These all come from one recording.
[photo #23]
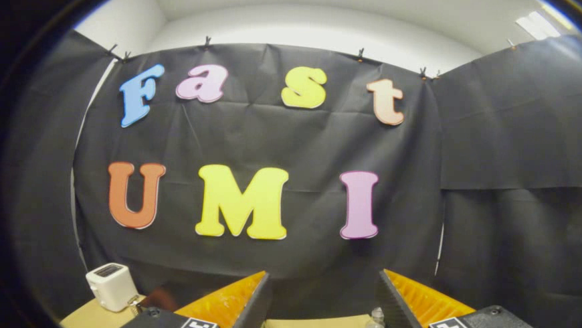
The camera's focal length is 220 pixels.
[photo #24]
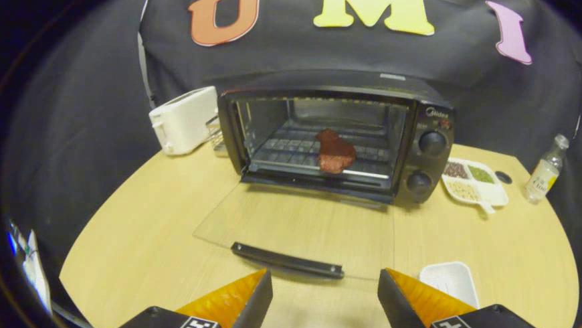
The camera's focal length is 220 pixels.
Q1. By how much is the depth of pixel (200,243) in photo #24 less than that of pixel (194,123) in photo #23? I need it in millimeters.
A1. 558 mm.

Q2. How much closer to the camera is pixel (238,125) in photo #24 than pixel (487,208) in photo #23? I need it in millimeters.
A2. 209 mm.

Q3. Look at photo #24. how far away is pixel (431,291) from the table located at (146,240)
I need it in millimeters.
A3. About 420 mm.

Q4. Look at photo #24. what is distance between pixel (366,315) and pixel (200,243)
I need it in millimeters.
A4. About 263 mm.

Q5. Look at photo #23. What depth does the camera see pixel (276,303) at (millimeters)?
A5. About 680 mm.

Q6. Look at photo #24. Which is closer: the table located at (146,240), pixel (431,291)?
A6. Pixel (431,291).

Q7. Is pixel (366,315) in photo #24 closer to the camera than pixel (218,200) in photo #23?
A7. Yes.

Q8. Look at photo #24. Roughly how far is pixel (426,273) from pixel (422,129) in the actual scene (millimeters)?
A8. About 207 mm.

